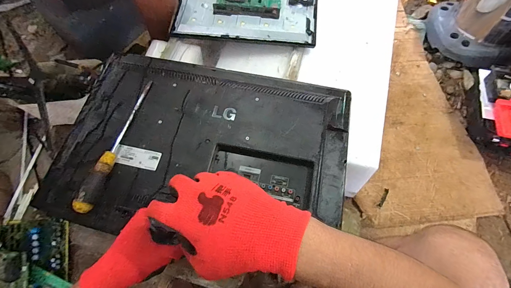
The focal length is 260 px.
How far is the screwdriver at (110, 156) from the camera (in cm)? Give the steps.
Edge pixels: (148, 81), (83, 213)
Actual span parallel to the image plane ≈ 30.6 cm
Span in pixels = √((148 − 83)² + (213 − 81)²) = 147 px
Depth = focal length × actual span ÷ span in pixels = 260 × 30.6 ÷ 147 = 54.1 cm
